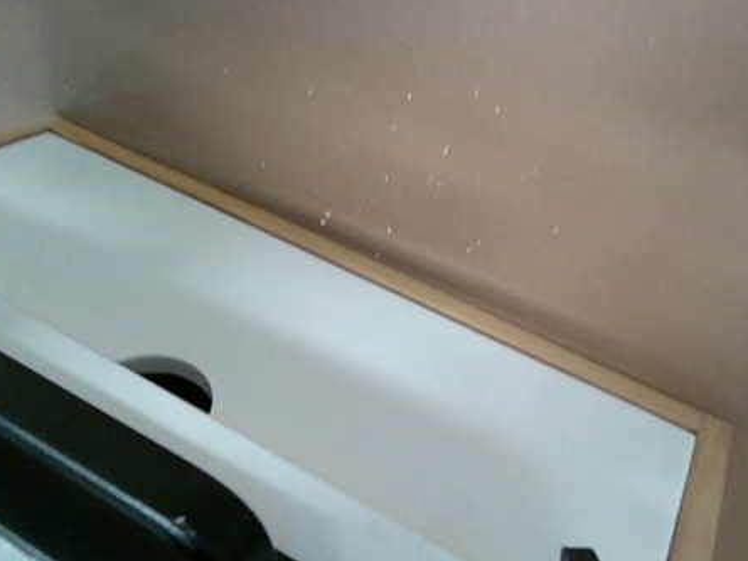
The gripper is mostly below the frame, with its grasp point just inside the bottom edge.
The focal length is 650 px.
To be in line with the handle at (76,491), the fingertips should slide 7.0 cm left.
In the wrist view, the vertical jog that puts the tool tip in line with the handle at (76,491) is 2.1 cm up.
